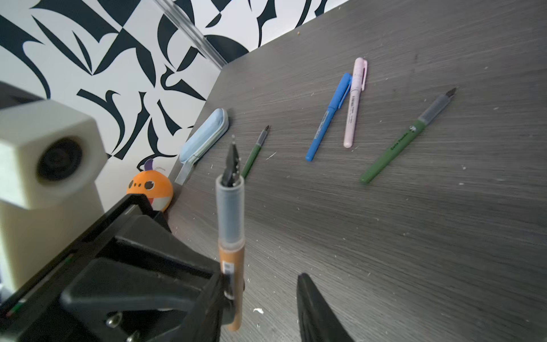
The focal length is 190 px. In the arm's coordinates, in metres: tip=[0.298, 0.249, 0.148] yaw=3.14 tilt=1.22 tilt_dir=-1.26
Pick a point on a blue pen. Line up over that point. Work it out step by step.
Blue pen: at (327, 118)
Going straight down, the gripper lands at: (264, 281)
Gap right in the picture ≈ 0.023 m
Gap up in the picture ≈ 0.212 m
Picture right, in the arm's axes = (cos(yaw), sin(yaw)) = (cos(3.14), sin(3.14)) = (-1.000, 0.002)
Picture up, in the arm's axes = (-sin(yaw), cos(yaw)) = (-0.002, -1.000)
Move = gap right · picture right + gap up · picture up = 0.023 · (-1.000, 0.002) + 0.212 · (-0.002, -1.000) = (-0.023, -0.212) m
Target = tip + move = (0.298, 0.249) + (-0.023, -0.212) = (0.275, 0.037) m
Distance to move = √((-0.023)² + (-0.212)²) = 0.213 m
Lined up to begin with (within 0.02 m)? 0.213 ≥ 0.02, so no
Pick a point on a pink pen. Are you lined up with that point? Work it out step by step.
Pink pen: at (353, 103)
Going straight down, the gripper lands at: (264, 281)
Gap right in the picture ≈ 0.061 m
Gap up in the picture ≈ 0.211 m
Picture right, in the arm's axes = (cos(yaw), sin(yaw)) = (cos(3.14), sin(3.14)) = (-1.000, 0.002)
Picture up, in the arm's axes = (-sin(yaw), cos(yaw)) = (-0.002, -1.000)
Move = gap right · picture right + gap up · picture up = 0.061 · (-1.000, 0.002) + 0.211 · (-0.002, -1.000) = (-0.061, -0.211) m
Target = tip + move = (0.298, 0.249) + (-0.061, -0.211) = (0.237, 0.038) m
Distance to move = √((-0.061)² + (-0.211)²) = 0.220 m
Lined up (within 0.02 m)? 0.220 ≥ 0.02, so no
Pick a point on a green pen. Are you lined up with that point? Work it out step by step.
Green pen: at (393, 148)
Going straight down, the gripper lands at: (264, 281)
Gap right in the picture ≈ 0.078 m
Gap up in the picture ≈ 0.129 m
Picture right, in the arm's axes = (cos(yaw), sin(yaw)) = (cos(3.14), sin(3.14)) = (-1.000, 0.002)
Picture up, in the arm's axes = (-sin(yaw), cos(yaw)) = (-0.002, -1.000)
Move = gap right · picture right + gap up · picture up = 0.078 · (-1.000, 0.002) + 0.129 · (-0.002, -1.000) = (-0.078, -0.129) m
Target = tip + move = (0.298, 0.249) + (-0.078, -0.129) = (0.220, 0.120) m
Distance to move = √((-0.078)² + (-0.129)²) = 0.151 m
Lined up (within 0.02 m)? 0.151 ≥ 0.02, so no
